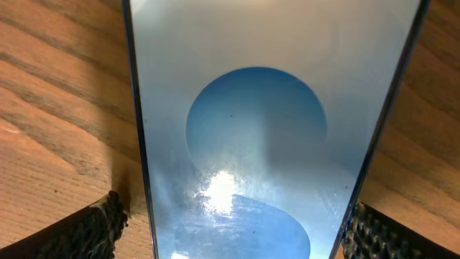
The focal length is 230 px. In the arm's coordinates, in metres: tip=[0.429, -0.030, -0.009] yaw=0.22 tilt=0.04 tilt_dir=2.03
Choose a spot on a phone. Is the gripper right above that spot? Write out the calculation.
Phone: at (267, 75)
Spot straight below the gripper: (229, 212)
Error right in the picture ~ 0.010 m
Error up in the picture ~ 0.056 m
Picture right, in the arm's axes = (cos(yaw), sin(yaw)) = (cos(0.22), sin(0.22)) = (0.976, 0.218)
Picture up, in the arm's axes = (-sin(yaw), cos(yaw)) = (-0.218, 0.976)
Move = error right * picture right + error up * picture up = 0.010 * (0.976, 0.218) + 0.056 * (-0.218, 0.976) = (-0.002, 0.057) m
Target = tip + move = (0.429, -0.030) + (-0.002, 0.057) = (0.427, 0.027) m
Distance to move = sqrt((-0.002)**2 + 0.057**2) = 0.057 m
Lined up (within 0.02 m)? 0.057 >= 0.02, so no
